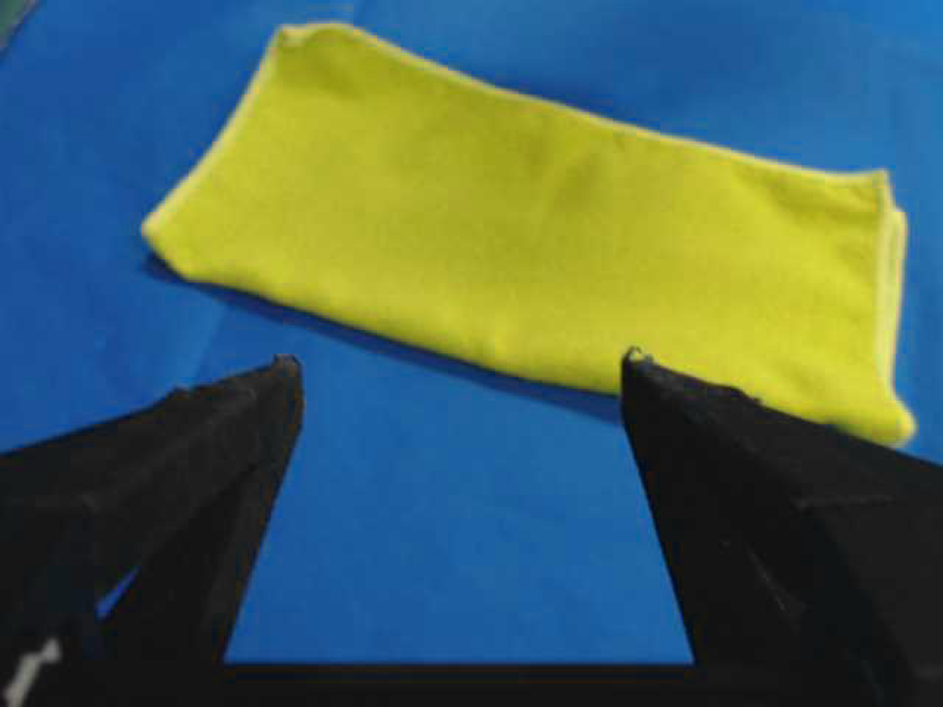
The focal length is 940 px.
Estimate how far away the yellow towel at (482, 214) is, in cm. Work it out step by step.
Real span ~ 29.2 cm
Opposite edges: (215, 142), (896, 326)
Span in the image = sqrt((896 - 215)**2 + (326 - 142)**2) = 705 px
Depth = focal length * real span / span in the image = 940 * 29.2 / 705 = 38.9 cm
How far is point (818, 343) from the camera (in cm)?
35.3
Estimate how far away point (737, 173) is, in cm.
39.3
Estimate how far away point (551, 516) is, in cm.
32.8
